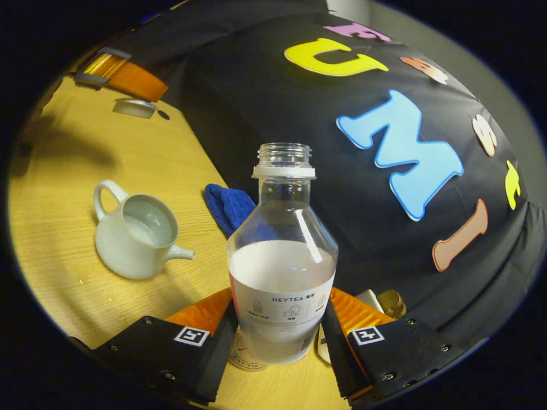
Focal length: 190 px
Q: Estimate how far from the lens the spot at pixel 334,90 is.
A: Roughly 39.1 cm.
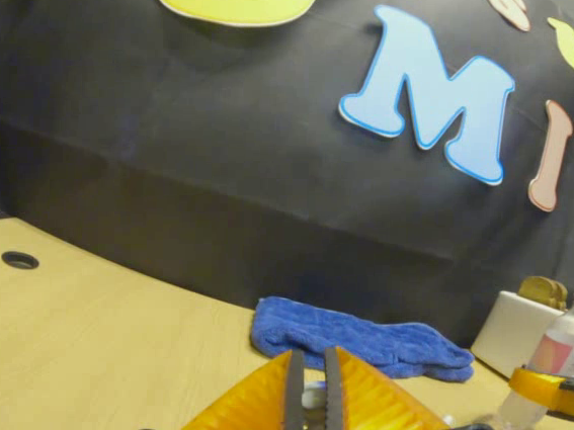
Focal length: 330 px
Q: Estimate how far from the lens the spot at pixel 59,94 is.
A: Roughly 44.1 cm.
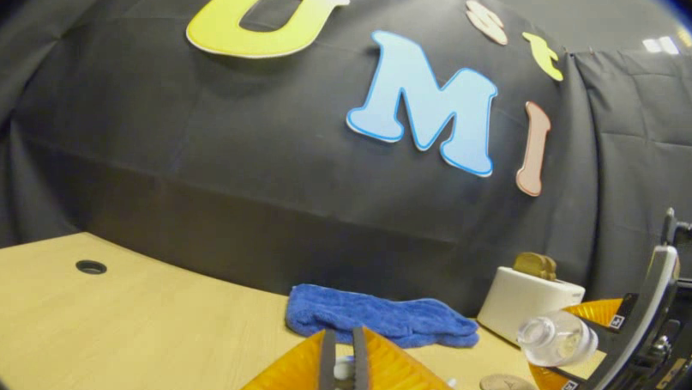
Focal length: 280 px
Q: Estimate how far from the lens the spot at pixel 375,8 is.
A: Roughly 59.9 cm.
